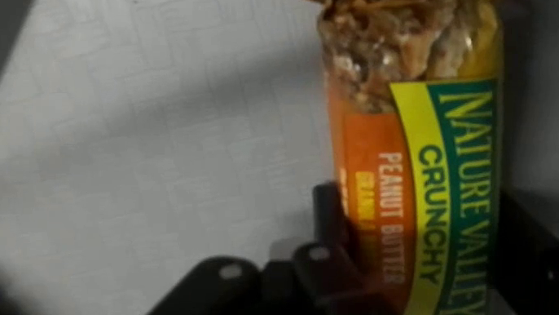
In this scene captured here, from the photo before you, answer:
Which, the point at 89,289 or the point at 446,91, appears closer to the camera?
the point at 446,91

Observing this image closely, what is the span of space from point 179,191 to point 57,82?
0.151 feet

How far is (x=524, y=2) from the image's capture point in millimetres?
148

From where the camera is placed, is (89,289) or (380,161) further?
(89,289)

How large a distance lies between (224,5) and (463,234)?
3.34 inches

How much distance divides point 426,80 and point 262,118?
0.055 m

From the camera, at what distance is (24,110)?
0.575ft

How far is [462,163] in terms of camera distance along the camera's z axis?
133 mm

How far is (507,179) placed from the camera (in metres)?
0.164

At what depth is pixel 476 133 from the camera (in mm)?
130

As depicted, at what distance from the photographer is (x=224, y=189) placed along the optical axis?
0.577ft

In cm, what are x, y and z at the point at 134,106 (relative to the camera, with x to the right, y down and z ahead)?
(-4.1, -1.5, 17.1)

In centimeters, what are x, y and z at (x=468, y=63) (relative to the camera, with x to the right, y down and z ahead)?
(4.0, -2.0, 12.5)

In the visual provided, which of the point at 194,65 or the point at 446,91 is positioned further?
the point at 194,65

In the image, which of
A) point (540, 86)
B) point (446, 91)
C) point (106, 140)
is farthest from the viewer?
point (106, 140)

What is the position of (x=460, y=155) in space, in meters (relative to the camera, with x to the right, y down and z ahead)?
(0.041, 0.000, 0.132)

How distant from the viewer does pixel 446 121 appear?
130mm

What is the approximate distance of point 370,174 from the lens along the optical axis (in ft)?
0.450

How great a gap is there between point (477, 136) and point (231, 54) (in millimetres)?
70

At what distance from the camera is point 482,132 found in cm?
13.0

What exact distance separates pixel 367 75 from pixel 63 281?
123mm

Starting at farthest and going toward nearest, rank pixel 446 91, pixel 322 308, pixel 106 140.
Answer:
1. pixel 106 140
2. pixel 446 91
3. pixel 322 308

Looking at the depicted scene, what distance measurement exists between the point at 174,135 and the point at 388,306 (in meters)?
0.093
